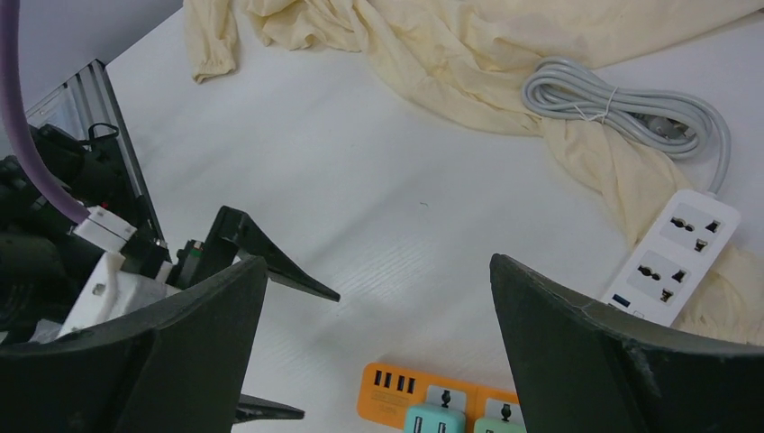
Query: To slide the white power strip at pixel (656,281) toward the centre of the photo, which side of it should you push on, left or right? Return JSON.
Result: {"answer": "right"}
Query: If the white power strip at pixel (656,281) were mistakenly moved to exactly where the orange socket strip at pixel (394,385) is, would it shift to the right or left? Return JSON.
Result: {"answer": "left"}
